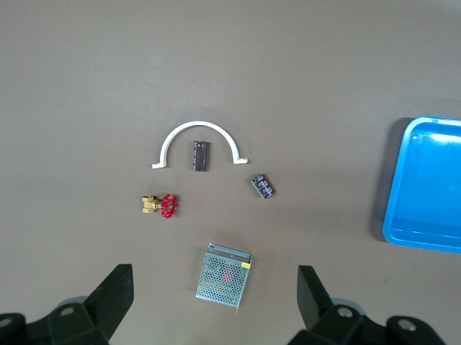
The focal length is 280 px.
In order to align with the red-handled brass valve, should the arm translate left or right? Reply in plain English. The answer is left.
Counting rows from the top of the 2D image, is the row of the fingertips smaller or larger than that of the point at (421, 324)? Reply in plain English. The row number is smaller for the fingertips.
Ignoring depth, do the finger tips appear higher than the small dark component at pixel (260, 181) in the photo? No.
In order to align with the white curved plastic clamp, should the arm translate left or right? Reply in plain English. The answer is right.
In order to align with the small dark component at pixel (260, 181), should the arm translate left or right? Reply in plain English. The answer is right.
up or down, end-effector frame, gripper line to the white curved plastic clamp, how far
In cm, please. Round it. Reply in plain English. You need 6 cm up.
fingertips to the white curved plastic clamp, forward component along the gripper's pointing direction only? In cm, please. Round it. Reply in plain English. The white curved plastic clamp: 41 cm.
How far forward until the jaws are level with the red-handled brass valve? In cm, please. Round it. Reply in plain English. Estimated 42 cm.
